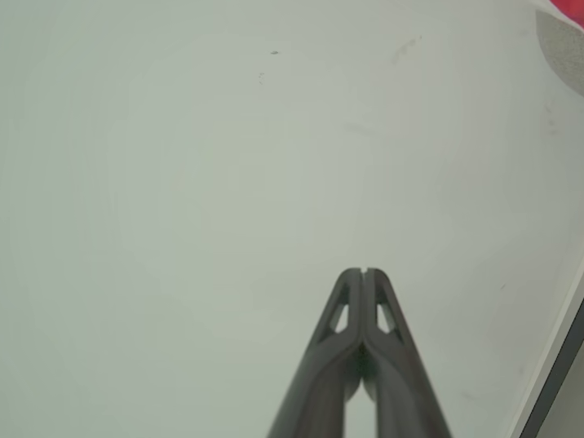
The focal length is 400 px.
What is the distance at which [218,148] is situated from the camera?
0.60 m

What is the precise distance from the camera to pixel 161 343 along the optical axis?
2.389 ft

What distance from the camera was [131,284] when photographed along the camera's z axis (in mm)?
689

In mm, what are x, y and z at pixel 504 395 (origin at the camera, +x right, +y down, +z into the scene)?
(407, 342, 693)

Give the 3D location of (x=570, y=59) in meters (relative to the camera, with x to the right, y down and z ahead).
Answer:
(0.225, -0.133, 0.302)

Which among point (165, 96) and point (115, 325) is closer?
point (165, 96)

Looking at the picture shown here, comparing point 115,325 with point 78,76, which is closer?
point 78,76

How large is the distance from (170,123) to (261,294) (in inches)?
11.37

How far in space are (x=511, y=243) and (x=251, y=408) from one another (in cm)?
56.5

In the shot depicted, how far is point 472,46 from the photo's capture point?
506mm

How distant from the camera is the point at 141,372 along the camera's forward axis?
0.76m

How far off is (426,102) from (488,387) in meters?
0.54

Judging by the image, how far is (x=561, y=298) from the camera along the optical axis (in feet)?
2.00

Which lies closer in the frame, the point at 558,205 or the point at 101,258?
the point at 558,205

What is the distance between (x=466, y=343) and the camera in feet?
2.17

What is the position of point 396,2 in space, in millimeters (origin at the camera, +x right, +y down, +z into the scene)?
(129, -269, 504)

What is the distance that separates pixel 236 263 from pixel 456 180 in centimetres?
36.4

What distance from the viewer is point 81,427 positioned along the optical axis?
0.82 meters

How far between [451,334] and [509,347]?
0.12 m

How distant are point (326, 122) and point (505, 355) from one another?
518mm

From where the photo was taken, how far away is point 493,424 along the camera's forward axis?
72.1cm
